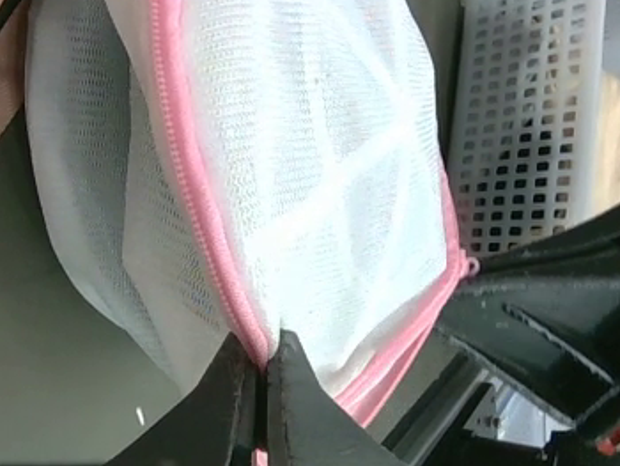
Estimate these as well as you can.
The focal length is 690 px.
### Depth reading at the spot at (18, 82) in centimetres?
19.8

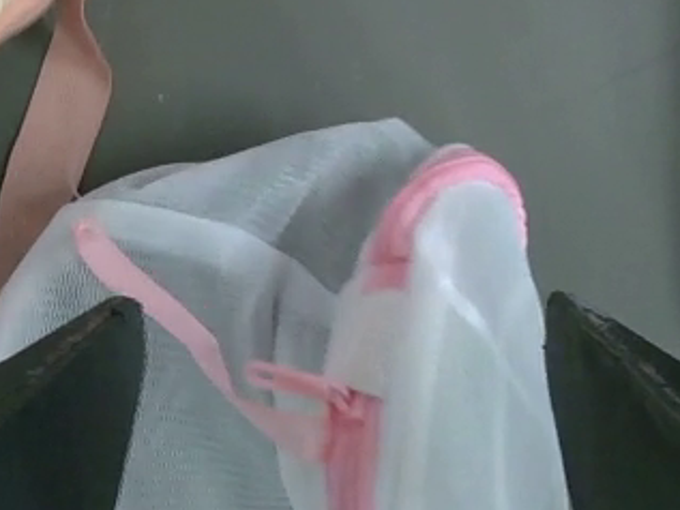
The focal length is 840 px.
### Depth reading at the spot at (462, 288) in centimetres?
18.6

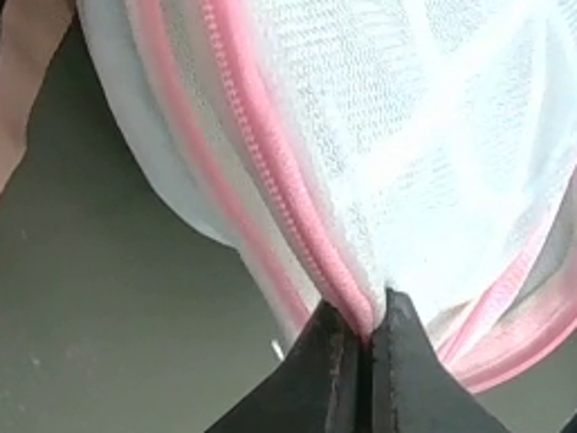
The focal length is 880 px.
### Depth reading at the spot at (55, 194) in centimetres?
23.3

